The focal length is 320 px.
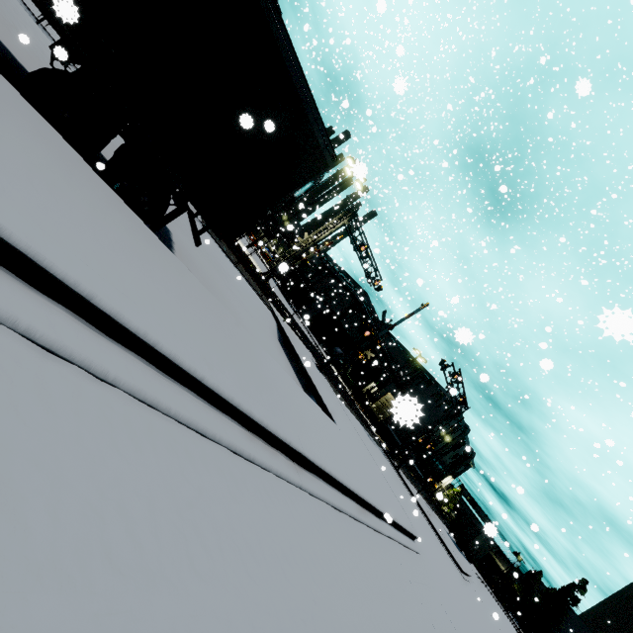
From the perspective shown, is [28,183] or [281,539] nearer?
[28,183]

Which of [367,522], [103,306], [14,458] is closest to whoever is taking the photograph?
[14,458]

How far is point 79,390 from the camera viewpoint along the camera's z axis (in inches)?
82.8

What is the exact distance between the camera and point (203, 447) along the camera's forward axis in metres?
3.01

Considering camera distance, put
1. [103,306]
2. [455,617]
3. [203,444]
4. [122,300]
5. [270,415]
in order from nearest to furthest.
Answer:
[103,306]
[122,300]
[203,444]
[270,415]
[455,617]

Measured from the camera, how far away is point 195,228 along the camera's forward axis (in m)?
6.95

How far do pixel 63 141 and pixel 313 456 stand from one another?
18.1 ft

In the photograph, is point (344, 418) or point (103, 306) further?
point (344, 418)

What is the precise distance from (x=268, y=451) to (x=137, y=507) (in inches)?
92.4

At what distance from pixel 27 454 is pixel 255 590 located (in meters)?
1.91

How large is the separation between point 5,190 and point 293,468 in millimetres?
4348

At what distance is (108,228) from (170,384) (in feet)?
6.20

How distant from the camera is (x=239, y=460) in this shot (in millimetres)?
3506

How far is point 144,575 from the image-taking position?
1715 mm

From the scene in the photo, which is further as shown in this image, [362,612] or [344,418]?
[344,418]

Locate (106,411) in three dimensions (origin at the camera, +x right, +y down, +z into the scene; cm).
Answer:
(-146, 66, 219)

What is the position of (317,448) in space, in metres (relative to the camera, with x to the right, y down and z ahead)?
(0.03, 2.48, 5.95)

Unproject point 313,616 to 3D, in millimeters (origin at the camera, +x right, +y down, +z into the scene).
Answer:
(-32, 2760, 2910)

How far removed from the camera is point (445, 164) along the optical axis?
9.23 meters

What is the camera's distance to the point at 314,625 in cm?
285

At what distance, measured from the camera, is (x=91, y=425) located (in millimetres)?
2016

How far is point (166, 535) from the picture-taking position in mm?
2006

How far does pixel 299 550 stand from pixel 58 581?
268 centimetres
